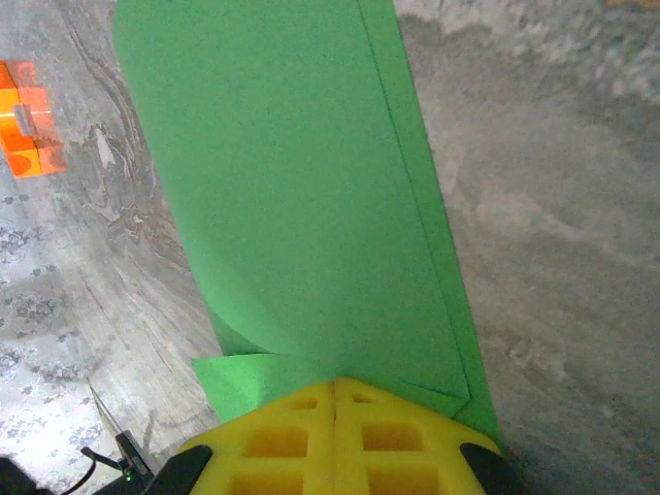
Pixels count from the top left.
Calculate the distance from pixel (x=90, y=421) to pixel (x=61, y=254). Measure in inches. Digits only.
16.2
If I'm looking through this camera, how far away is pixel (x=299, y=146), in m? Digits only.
0.078
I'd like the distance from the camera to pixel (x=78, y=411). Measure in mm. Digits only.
671
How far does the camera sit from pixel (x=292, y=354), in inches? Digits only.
4.2
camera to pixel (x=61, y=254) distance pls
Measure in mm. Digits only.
419
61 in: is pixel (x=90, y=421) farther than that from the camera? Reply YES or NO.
NO
